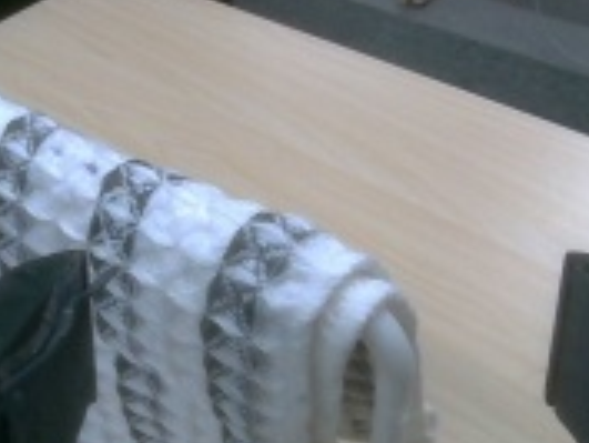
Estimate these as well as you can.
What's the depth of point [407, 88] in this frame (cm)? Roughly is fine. Its depth is about 52 centimeters.
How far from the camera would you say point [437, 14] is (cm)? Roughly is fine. Point [437, 14] sits about 179 centimeters away.
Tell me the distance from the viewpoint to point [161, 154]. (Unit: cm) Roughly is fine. That's 47 centimeters.
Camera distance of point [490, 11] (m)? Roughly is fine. Looks like 1.78 meters.
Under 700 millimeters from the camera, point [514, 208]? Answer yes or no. Yes
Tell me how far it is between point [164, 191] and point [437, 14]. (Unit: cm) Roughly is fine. It's about 175 centimeters.
